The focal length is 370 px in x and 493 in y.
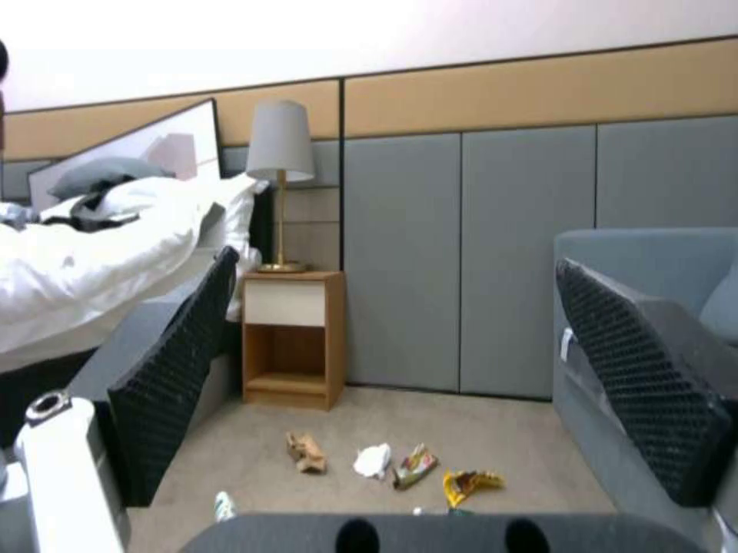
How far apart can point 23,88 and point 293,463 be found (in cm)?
256.2

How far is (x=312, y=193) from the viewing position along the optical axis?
72.98 inches

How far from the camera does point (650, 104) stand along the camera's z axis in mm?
1526

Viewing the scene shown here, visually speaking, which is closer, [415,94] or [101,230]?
[101,230]

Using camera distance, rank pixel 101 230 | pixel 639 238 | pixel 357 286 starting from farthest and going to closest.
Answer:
1. pixel 357 286
2. pixel 639 238
3. pixel 101 230

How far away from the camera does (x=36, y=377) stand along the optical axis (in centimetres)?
86.0

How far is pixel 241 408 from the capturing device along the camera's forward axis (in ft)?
5.180

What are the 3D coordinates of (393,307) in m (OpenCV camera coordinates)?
(0.110, 0.110, 1.802)

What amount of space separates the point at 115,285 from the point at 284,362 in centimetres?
100.0

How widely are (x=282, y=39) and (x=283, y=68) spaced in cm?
11.1

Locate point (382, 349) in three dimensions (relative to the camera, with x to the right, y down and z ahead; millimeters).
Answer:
(59, 266, 1825)

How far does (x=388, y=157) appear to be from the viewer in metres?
1.769

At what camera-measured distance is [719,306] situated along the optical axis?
1.140 metres

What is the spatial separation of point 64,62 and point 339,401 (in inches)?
88.11

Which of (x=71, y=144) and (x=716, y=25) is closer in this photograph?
(x=716, y=25)

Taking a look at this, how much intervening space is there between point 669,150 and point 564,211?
1.446ft

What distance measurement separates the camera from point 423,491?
3.382 ft

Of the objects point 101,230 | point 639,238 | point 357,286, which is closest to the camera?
point 101,230

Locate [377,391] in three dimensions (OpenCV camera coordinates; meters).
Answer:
(0.036, 0.407, 1.780)

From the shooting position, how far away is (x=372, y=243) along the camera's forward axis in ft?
5.933

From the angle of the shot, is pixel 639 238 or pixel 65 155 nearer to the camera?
pixel 639 238

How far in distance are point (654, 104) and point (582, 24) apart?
0.393m

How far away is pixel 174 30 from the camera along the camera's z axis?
6.656ft
